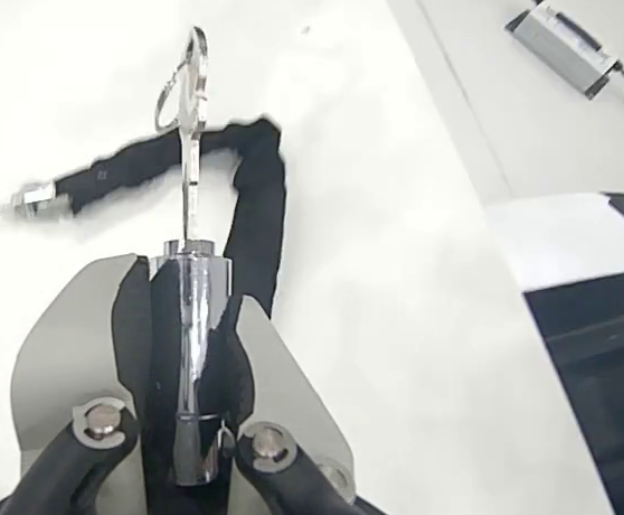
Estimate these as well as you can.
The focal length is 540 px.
Q: Camera-wise, point x=456, y=39 or the chrome cylinder @ x=197, y=337, which is closer?
A: The chrome cylinder @ x=197, y=337.
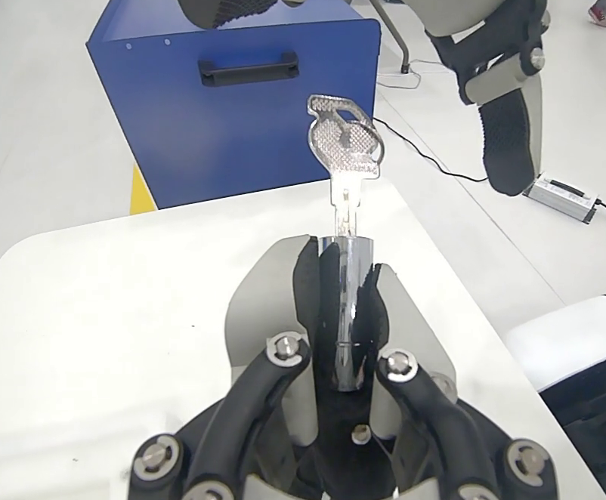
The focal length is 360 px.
Q: Camera-wise, the key @ x=344, y=132 or point x=100, y=127, which is closer?
A: The key @ x=344, y=132.
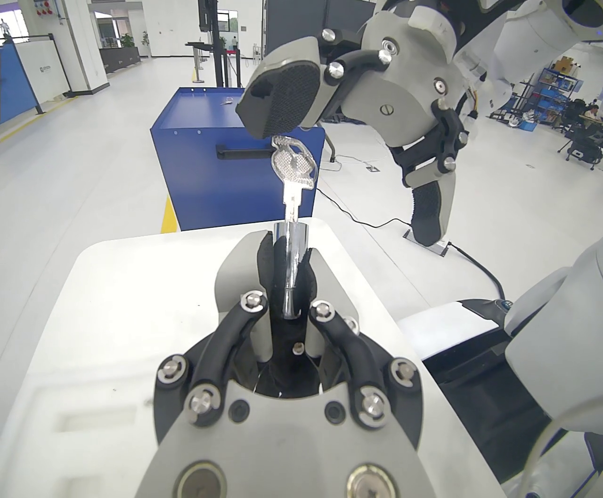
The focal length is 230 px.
Q: Camera-wise, the blue metal cabinet @ x=235, y=155 or the lock @ x=295, y=255, which is closer?
A: The lock.
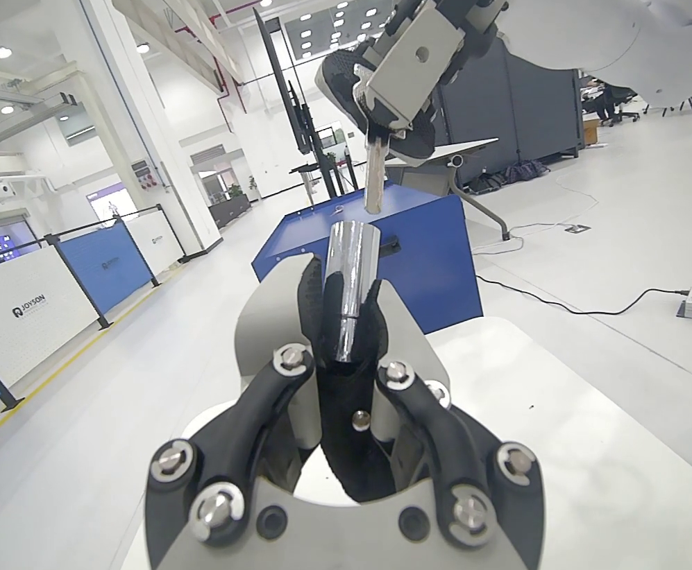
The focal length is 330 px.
Q: Camera-wise, point x=252, y=56 or point x=151, y=104, which is closer?
A: Point x=151, y=104.
